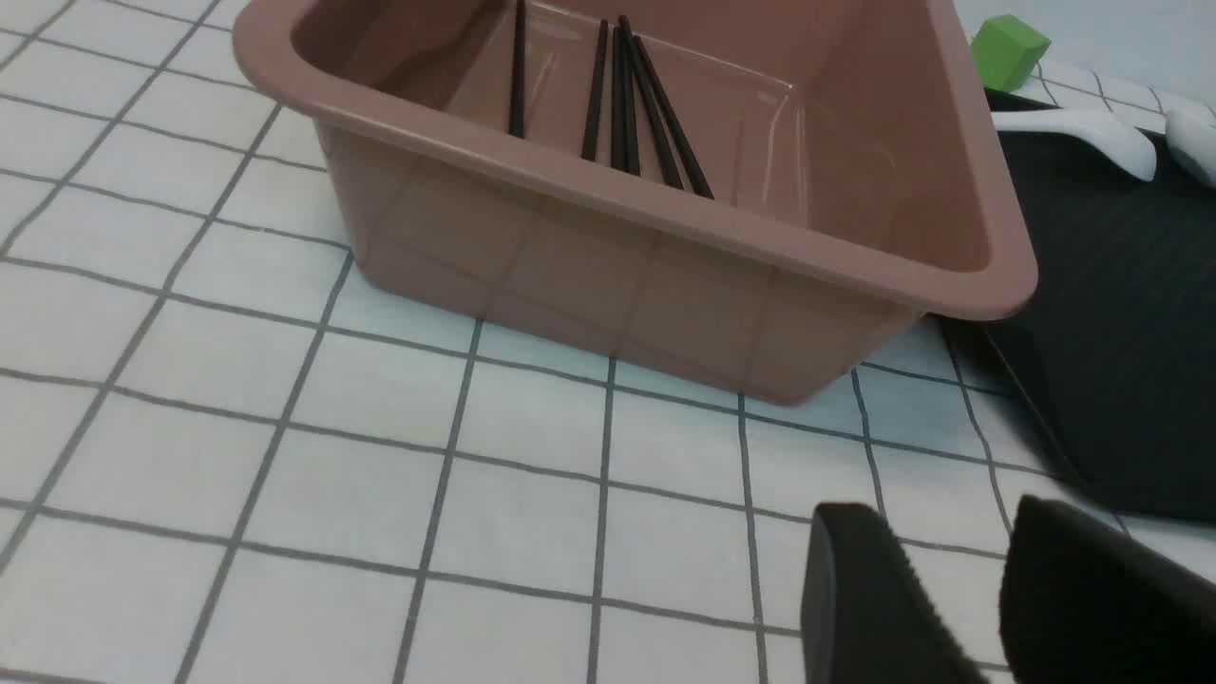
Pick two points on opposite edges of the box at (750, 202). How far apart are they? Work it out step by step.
Physical span ≈ 19.7 cm
Opposite edges: (339, 202), (1016, 202)
Span in pixels = 1016 − 339 = 677 px
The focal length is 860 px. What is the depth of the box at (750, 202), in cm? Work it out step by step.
Depth = focal length × physical span ÷ span in pixels = 860 × 19.7 ÷ 677 = 25.0 cm
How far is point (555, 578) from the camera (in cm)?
22.7
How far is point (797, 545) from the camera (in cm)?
25.5
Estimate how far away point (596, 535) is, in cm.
24.0
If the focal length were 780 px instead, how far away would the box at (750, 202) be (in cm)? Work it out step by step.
Depth = focal length × physical span ÷ span in pixels = 780 × 19.7 ÷ 677 = 22.7 cm
